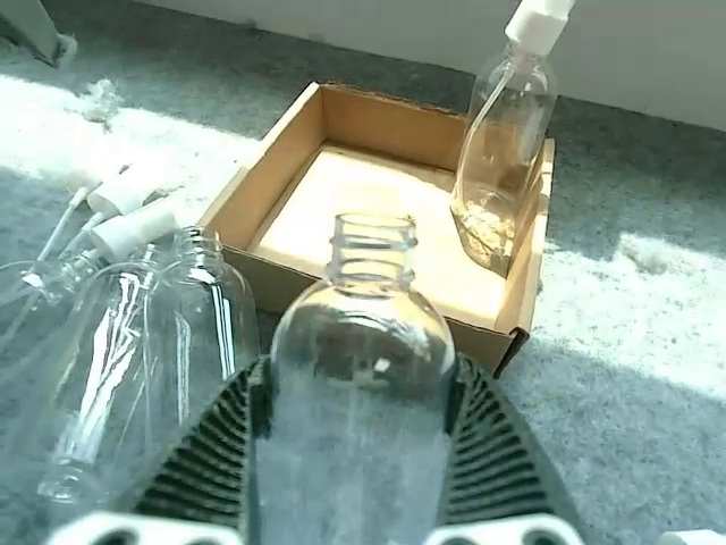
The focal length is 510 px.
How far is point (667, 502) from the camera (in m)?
0.21
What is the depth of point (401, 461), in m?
0.11
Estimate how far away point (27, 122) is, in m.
0.34
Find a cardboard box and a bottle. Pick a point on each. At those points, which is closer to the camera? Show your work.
Cardboard box: at (348, 150), depth ~ 34.7 cm
Bottle: at (352, 460), depth ~ 11.1 cm
Compare the depths: 11.1 < 34.7
Closer: bottle
